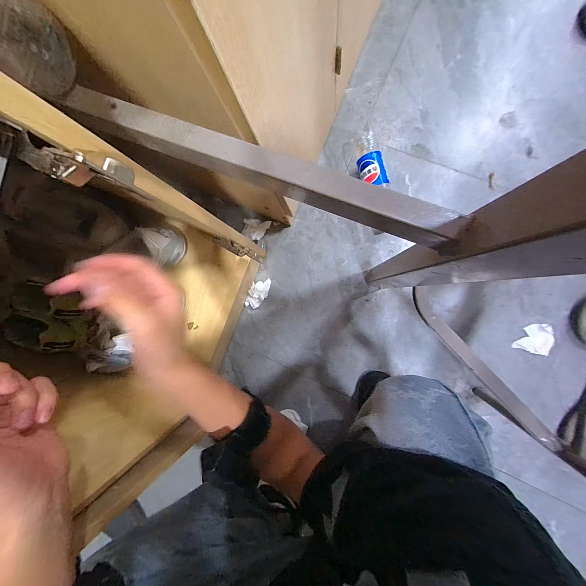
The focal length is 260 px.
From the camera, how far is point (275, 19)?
0.23 m

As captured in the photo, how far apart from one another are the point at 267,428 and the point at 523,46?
0.97 meters

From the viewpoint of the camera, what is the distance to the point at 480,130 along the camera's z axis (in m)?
0.58

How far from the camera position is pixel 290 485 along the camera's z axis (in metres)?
0.31

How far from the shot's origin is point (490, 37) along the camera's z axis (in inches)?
23.09

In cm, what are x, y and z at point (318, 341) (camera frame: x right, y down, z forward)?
(6.5, 12.1, 63.9)

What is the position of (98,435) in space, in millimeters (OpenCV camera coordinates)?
(-327, 239, 429)

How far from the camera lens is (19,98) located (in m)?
0.13

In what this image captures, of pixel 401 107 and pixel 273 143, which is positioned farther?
pixel 401 107

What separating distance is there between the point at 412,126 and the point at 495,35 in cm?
25.9

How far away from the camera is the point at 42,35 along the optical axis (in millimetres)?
197

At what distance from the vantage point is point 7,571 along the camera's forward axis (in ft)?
0.58

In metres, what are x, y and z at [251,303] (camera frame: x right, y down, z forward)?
(-0.107, 0.027, 0.650)

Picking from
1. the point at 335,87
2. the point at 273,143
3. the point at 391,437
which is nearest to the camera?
the point at 391,437

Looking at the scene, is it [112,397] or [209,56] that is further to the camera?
[112,397]

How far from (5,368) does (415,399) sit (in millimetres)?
345

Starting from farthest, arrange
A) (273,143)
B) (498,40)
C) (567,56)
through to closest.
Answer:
(498,40) > (567,56) > (273,143)

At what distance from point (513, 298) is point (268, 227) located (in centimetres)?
59.9

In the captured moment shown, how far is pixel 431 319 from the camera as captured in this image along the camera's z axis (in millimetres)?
387

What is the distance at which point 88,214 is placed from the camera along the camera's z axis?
46.8 centimetres

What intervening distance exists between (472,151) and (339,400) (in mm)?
650

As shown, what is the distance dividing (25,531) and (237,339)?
1.608ft

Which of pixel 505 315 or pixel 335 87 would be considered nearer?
pixel 335 87
